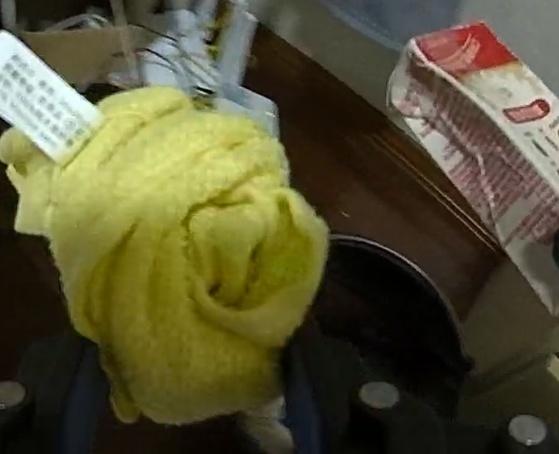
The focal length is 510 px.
How much extra distance from the camera does pixel column 486, row 368 have compared with pixel column 216, row 378 (centimetres)?
approx. 40 cm
In the actual world, pixel column 367, row 112 is how far from pixel column 216, row 378 (centimetres)?
approx. 82 cm
Depth to pixel column 316, row 439, please. [centimetres]
approx. 8 cm
Range to pixel column 110, row 232 (centimetres)?
approx. 9 cm
